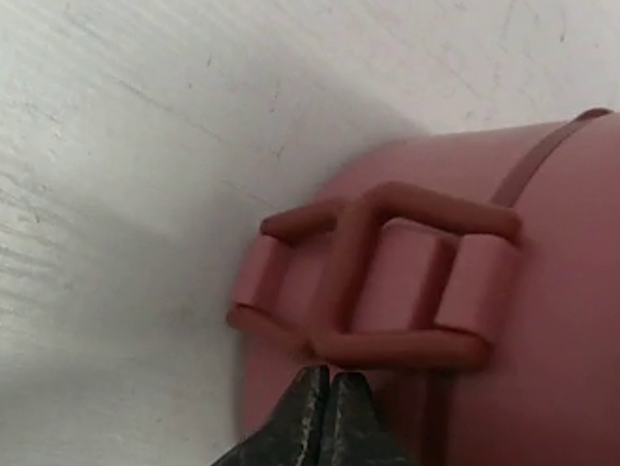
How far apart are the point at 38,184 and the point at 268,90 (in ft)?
0.210

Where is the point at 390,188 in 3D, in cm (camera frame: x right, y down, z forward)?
(1.6, -0.9, 14.8)

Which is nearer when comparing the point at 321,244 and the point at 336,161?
the point at 321,244

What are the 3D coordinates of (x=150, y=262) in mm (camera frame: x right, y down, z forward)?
(-36, 7, 173)

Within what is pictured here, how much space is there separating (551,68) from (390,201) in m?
0.156

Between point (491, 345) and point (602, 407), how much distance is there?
0.023 meters

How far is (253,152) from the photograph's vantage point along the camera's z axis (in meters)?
0.191

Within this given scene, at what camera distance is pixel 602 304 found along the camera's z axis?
0.372ft

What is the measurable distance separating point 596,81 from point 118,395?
22.4 cm

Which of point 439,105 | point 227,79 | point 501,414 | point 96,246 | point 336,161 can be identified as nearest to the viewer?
point 501,414

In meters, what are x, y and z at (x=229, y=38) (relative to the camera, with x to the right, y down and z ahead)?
(-0.019, -0.047, 0.187)

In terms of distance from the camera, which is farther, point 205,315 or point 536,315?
point 205,315

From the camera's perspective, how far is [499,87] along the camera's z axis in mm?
254

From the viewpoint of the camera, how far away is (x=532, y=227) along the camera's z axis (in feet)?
0.429

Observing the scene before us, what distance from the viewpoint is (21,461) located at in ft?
0.504

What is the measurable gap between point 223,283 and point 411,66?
92 millimetres

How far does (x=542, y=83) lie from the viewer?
10.63 inches

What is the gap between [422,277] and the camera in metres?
0.137

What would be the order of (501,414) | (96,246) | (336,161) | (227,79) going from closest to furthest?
(501,414) → (96,246) → (227,79) → (336,161)

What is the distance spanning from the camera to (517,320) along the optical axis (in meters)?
0.123

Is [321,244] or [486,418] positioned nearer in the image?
[486,418]

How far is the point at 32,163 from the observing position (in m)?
0.157

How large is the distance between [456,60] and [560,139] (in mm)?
99
